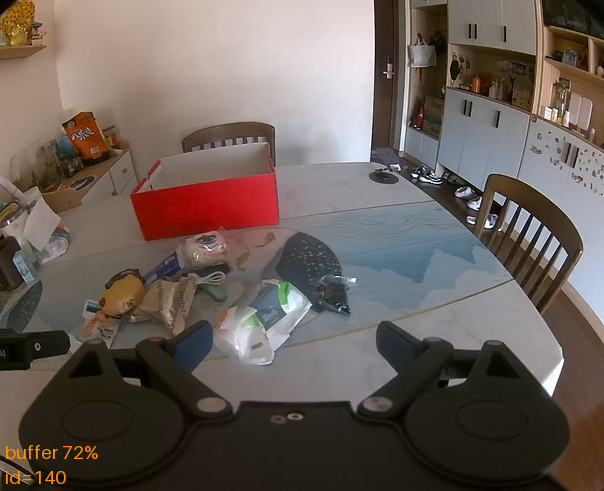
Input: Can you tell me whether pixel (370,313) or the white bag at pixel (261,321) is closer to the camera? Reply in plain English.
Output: the white bag at pixel (261,321)
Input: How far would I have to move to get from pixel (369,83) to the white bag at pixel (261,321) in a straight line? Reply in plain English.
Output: Close to 1423 millimetres.
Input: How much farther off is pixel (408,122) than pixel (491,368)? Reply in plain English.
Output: by 2736 millimetres
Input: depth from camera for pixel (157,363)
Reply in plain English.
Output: 71 millimetres, roughly.
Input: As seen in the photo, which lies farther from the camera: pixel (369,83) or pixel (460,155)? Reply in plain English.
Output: Pixel (460,155) sits farther back.
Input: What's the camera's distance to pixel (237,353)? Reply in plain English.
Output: It's roughly 303 millimetres from the lens.
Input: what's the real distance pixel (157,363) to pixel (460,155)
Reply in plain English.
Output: Looks like 2764 millimetres.
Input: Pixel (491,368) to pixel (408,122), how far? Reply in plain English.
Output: Somewhere around 3400 millimetres.
